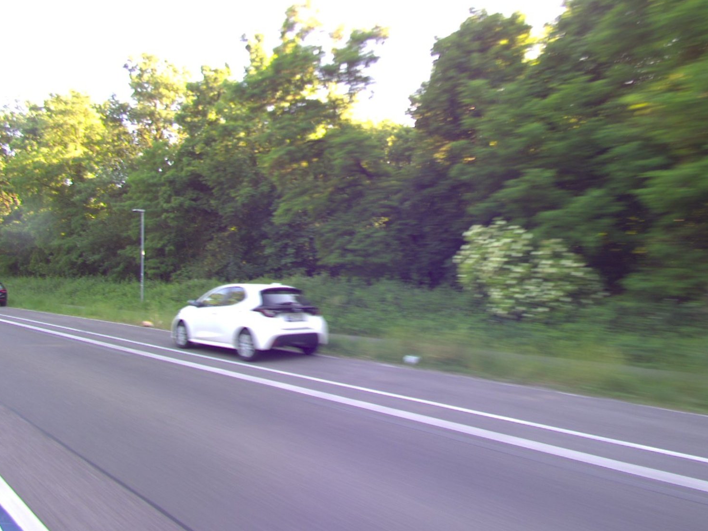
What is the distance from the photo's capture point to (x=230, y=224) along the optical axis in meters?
31.5

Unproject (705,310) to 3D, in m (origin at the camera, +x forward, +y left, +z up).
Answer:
(9.81, -7.34, -0.92)

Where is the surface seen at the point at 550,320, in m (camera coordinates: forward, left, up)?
(11.60, -4.82, -1.32)

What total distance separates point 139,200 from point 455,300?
24660mm

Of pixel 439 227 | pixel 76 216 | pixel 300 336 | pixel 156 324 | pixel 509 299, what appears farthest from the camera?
pixel 76 216

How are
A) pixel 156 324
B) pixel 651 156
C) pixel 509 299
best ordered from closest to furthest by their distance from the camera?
pixel 651 156 < pixel 509 299 < pixel 156 324

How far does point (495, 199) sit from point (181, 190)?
2388 centimetres

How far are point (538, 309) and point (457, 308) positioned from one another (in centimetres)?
235

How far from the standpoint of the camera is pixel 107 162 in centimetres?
3864

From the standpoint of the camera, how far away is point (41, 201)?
4061 centimetres

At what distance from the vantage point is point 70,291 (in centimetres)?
3385

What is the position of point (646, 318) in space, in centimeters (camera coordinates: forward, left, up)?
(1061, -658, -115)

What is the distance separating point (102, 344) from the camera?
11.2 m

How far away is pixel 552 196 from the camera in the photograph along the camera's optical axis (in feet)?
40.6

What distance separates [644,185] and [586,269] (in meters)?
2.38

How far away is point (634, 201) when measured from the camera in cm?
1332

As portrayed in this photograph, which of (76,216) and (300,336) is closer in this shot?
(300,336)

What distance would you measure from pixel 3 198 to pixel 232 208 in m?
51.6

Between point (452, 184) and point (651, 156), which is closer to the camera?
point (651, 156)

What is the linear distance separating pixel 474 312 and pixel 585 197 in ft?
13.5

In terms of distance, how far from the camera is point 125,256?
36.2 metres

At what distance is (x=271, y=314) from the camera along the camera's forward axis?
355 inches

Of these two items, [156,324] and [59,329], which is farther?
[156,324]
